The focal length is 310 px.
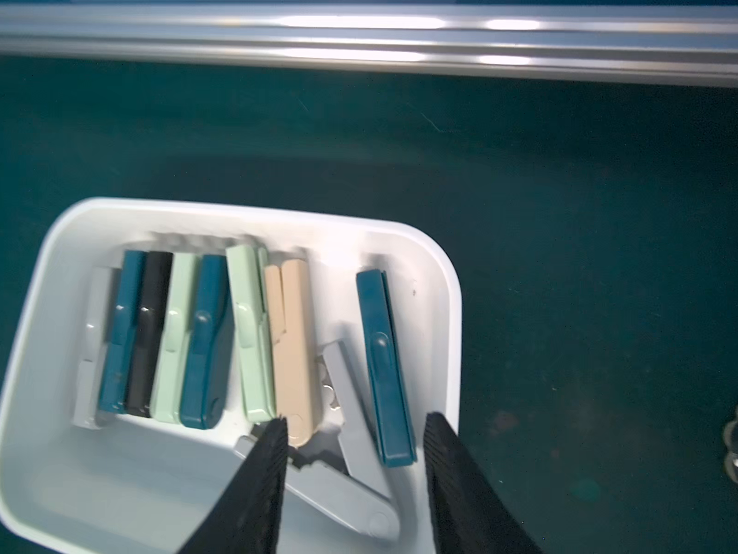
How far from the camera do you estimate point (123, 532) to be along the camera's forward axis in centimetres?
22.4

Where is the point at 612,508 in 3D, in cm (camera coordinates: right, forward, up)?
(18.1, 25.5, -16.1)

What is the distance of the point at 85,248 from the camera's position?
0.846ft

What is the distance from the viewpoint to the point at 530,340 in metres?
0.274

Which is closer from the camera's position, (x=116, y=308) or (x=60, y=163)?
(x=116, y=308)

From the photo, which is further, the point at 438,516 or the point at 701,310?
the point at 701,310

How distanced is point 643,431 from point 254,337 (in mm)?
310

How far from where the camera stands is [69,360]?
0.262 meters

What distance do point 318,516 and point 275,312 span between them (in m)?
0.163

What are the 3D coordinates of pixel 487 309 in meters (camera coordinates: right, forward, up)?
(0.101, 0.280, -0.025)

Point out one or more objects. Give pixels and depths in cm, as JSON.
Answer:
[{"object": "teal pliers", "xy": [383, 365], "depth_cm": 24.8}, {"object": "grey pliers", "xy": [332, 494], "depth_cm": 24.5}]

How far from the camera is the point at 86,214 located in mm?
247

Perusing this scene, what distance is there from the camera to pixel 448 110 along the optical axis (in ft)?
1.002

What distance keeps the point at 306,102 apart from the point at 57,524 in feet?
1.308

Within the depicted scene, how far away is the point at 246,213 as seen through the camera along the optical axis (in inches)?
9.20

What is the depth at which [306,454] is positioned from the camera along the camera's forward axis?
0.872 feet

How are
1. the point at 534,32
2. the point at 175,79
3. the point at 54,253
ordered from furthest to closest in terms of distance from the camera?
the point at 175,79 → the point at 54,253 → the point at 534,32

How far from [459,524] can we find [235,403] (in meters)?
0.257
